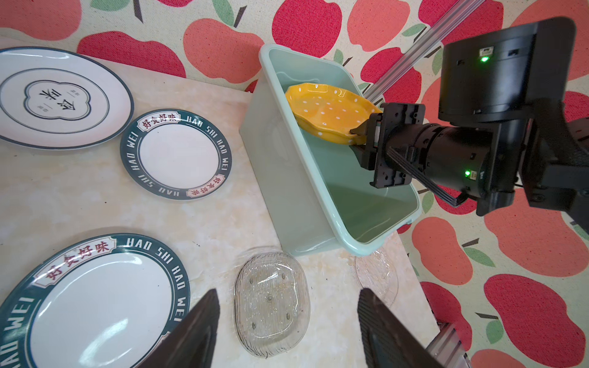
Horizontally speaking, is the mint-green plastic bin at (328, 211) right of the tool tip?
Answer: yes
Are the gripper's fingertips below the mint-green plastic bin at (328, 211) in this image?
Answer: yes
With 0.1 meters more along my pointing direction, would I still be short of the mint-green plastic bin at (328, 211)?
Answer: yes
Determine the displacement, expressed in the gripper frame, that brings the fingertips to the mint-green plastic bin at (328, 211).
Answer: right 0.054 meters, down 0.070 meters and forward 0.165 meters
